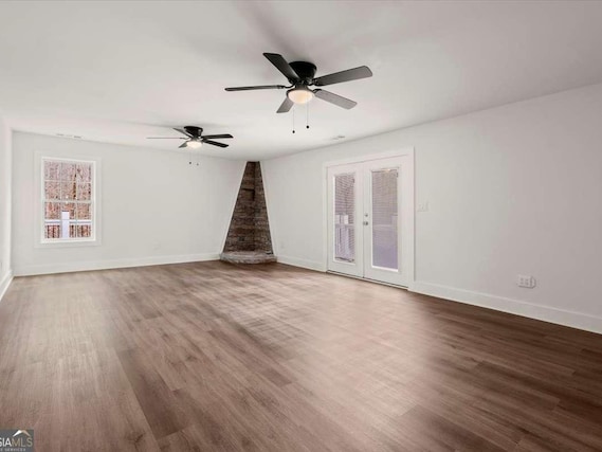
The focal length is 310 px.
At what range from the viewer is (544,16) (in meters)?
2.15

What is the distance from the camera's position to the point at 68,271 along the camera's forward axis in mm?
6190

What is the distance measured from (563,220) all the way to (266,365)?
139 inches

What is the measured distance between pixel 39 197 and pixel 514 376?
25.0 ft

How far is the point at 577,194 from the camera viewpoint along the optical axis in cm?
334

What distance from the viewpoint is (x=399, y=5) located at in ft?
6.82

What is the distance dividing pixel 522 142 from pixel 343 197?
9.95ft

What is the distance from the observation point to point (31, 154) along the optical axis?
19.2ft

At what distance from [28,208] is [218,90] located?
4.82 m

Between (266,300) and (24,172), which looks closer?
(266,300)

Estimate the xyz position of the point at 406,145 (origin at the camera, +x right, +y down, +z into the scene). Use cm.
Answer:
(168, -127, 494)

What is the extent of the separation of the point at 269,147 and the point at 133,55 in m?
3.87

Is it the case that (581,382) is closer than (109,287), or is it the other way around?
(581,382)

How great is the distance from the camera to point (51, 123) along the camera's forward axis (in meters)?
5.05

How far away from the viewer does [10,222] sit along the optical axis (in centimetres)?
548

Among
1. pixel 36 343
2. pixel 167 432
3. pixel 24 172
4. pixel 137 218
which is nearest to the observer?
pixel 167 432

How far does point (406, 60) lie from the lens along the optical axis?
2814 millimetres

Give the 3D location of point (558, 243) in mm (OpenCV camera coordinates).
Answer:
(2884, 201, 3478)

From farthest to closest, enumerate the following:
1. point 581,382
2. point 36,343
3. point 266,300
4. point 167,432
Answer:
point 266,300
point 36,343
point 581,382
point 167,432

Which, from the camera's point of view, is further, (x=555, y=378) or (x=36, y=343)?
(x=36, y=343)

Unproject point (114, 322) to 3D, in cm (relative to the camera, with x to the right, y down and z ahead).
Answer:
(-202, 105, 344)

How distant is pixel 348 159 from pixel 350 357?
405cm

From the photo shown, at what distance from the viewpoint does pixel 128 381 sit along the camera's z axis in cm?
223
